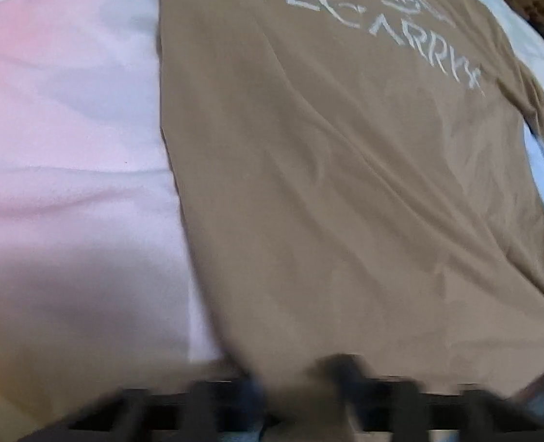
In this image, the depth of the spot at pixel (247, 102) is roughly 21.2 centimetres.
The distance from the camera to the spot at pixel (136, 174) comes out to 17.5 centimetres.
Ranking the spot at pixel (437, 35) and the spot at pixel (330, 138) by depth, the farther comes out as the spot at pixel (437, 35).
